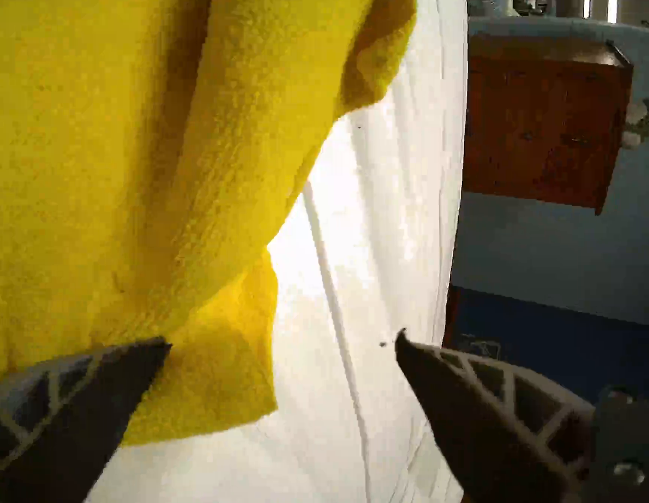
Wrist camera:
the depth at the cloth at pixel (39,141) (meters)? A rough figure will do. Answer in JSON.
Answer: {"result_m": 0.08}
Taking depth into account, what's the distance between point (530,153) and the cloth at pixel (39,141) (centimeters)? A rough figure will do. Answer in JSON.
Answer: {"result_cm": 174}
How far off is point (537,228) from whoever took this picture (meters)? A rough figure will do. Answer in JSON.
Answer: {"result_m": 2.12}
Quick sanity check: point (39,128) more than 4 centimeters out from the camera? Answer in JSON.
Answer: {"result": true}
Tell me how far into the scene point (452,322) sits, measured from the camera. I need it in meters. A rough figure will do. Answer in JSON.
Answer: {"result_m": 2.24}
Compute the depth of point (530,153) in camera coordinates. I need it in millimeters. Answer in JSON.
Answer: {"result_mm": 1500}
